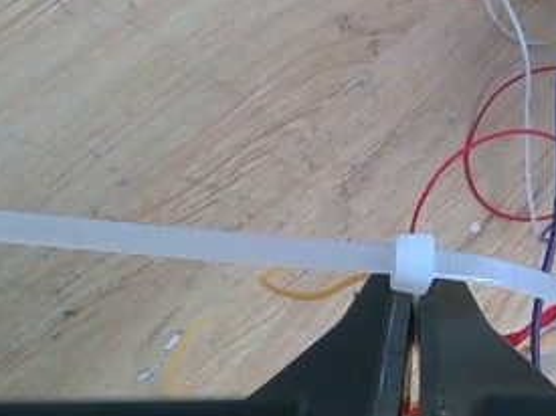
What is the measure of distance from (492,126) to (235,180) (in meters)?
0.128

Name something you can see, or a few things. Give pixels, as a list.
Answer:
- translucent white zip tie (71, 237)

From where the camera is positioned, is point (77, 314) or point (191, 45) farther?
point (191, 45)

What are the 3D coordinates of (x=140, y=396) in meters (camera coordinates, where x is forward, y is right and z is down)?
(0.317, -0.051, 0.072)

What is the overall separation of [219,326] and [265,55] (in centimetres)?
13.5

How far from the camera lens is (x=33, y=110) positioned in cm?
36.5

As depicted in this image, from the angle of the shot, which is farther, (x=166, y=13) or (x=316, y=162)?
(x=166, y=13)

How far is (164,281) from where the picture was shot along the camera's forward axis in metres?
0.336

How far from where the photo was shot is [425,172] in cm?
36.7

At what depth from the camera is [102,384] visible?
1.044 feet

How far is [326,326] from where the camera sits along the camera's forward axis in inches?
13.11

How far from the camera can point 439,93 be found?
0.386m

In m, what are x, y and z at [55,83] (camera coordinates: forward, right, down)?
(0.371, -0.097, -0.055)

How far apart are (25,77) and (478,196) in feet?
0.691

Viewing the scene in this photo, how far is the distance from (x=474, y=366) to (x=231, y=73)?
0.306 m

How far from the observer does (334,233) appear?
0.351m

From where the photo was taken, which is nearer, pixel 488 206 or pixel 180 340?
pixel 180 340

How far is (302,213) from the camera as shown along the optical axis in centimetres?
35.4
